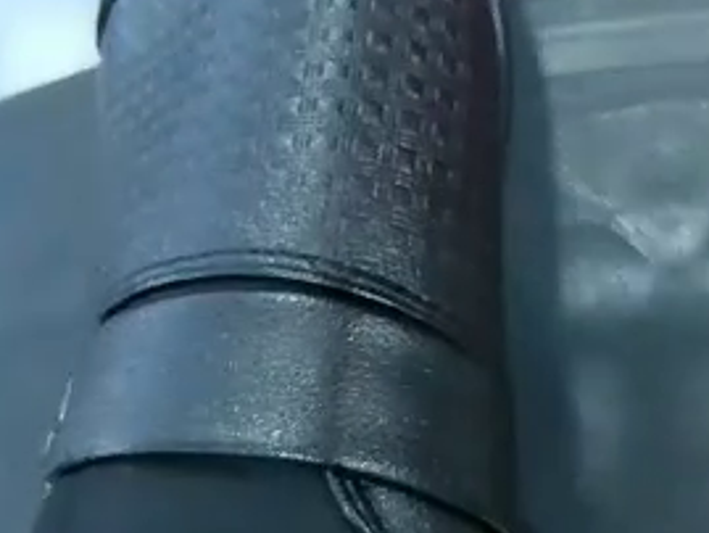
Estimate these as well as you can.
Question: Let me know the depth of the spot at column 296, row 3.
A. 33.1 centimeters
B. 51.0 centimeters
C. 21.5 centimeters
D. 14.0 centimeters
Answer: D

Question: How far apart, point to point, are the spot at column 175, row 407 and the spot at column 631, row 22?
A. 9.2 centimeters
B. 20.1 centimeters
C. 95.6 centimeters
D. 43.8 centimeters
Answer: B

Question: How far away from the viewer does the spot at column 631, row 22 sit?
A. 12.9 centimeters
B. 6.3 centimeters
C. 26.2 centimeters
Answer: C

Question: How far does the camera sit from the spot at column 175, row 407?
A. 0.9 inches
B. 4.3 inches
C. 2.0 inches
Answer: B

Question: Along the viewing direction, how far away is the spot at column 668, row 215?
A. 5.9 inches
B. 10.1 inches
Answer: B

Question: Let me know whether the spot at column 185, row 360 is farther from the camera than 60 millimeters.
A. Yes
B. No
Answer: A

